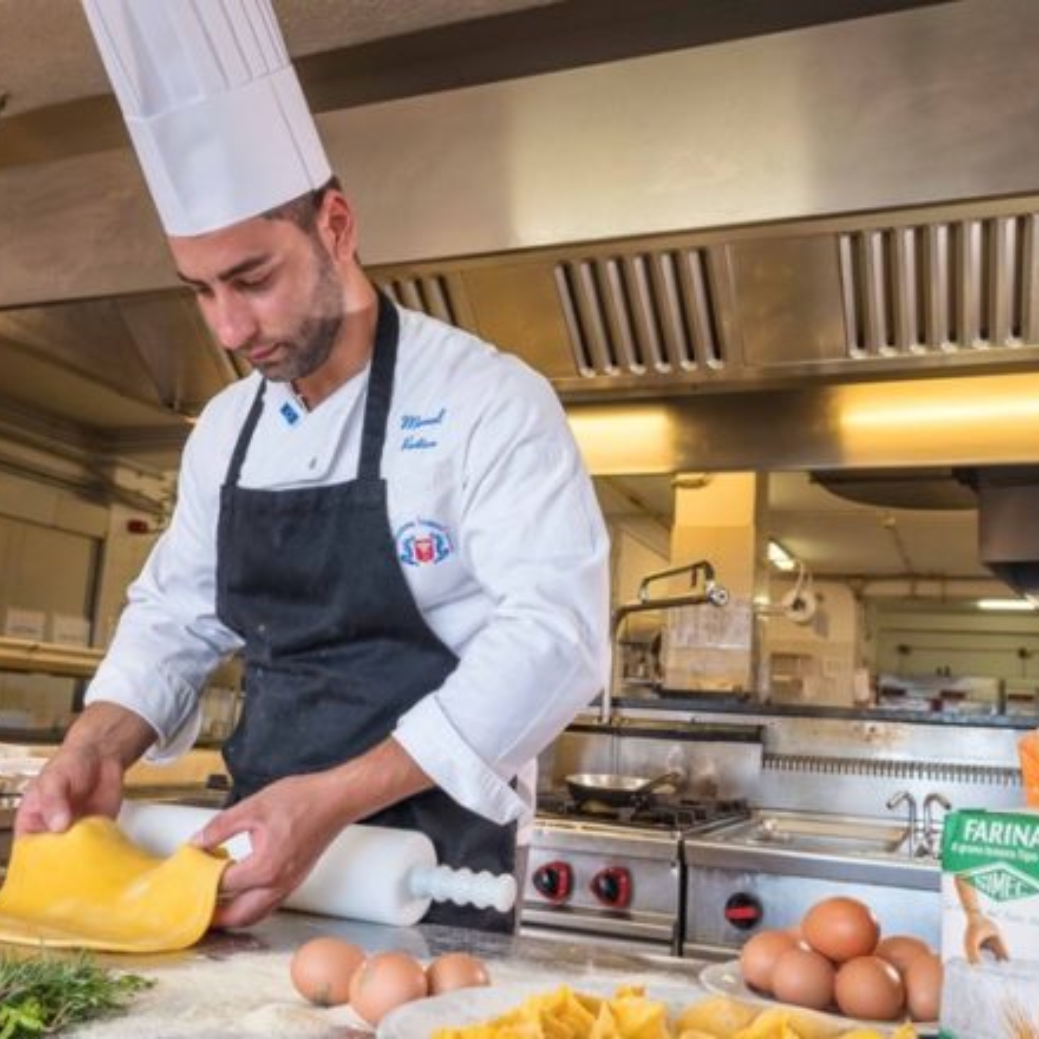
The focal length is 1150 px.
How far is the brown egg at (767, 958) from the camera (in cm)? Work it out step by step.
Endpoints: (787, 930), (751, 989)
True size ≈ 5.6 cm
Size in pixels = √((787 − 751)² + (989 − 930)²) = 69 px
Depth = focal length × true size / size in pixels = 1150 × 5.6 / 69 = 93.3 cm
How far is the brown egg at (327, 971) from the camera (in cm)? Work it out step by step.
Endpoints: (289, 963), (363, 963)
True size ≈ 5.3 cm
Size in pixels = 363 − 289 = 74 px
Depth = focal length × true size / size in pixels = 1150 × 5.3 / 74 = 82.4 cm
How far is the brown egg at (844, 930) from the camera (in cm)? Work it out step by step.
Endpoints: (798, 930), (879, 930)
True size ≈ 6.5 cm
Size in pixels = 879 − 798 = 81 px
Depth = focal length × true size / size in pixels = 1150 × 6.5 / 81 = 92.3 cm
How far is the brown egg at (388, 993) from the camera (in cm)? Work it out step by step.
Endpoints: (349, 1007), (423, 965)
True size ≈ 5.7 cm
Size in pixels = √((423 − 349)² + (1007 − 965)²) = 85 px
Depth = focal length × true size / size in pixels = 1150 × 5.7 / 85 = 77.1 cm
